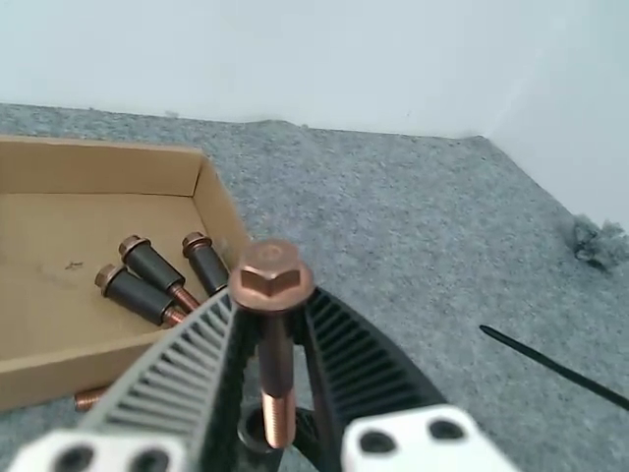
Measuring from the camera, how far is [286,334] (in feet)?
0.370

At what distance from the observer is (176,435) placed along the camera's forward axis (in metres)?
0.076

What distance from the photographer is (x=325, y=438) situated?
84 mm

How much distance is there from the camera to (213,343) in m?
0.098

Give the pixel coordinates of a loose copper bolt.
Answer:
(90,398)

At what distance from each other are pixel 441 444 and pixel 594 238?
0.537 m

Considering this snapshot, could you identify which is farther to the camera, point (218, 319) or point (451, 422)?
point (218, 319)

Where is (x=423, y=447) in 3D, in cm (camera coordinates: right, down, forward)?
(1.8, 3.3, 7.0)

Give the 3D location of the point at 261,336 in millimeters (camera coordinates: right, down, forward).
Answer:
(-11, 26, 114)

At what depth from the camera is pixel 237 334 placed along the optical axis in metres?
0.101

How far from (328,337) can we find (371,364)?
0.039 ft

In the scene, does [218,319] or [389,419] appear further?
[218,319]

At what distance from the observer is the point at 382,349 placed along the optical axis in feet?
0.307

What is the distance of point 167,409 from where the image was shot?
81mm

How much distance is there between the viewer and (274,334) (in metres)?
0.112

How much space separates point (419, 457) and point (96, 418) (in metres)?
0.054

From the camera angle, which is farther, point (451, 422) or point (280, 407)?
point (280, 407)
